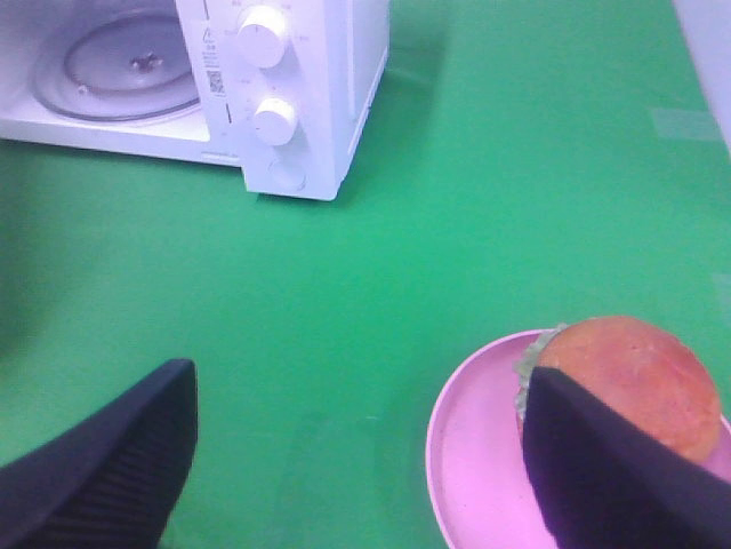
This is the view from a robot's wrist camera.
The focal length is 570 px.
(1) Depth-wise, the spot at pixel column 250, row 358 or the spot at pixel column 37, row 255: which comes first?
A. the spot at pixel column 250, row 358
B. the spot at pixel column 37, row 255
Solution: A.
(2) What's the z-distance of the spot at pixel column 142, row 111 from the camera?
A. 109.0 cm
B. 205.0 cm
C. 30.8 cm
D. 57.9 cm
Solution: D.
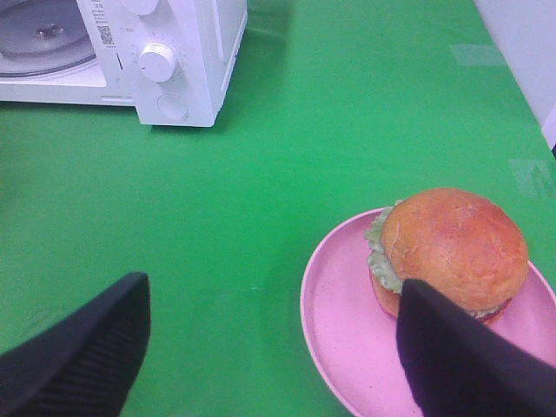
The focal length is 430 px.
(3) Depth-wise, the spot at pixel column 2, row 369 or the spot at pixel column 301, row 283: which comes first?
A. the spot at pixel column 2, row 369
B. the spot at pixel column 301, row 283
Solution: A.
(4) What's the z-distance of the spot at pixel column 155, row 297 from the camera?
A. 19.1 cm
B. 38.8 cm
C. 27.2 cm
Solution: B.
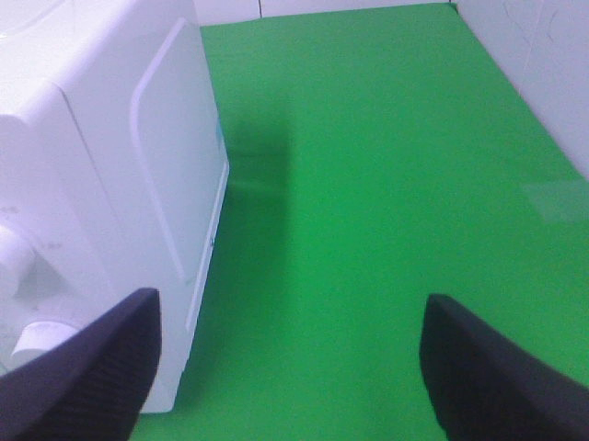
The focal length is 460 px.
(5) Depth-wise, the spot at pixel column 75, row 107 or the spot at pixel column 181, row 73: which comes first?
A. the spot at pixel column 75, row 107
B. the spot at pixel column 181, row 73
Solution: A.
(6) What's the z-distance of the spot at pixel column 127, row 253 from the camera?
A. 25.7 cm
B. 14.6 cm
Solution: A.
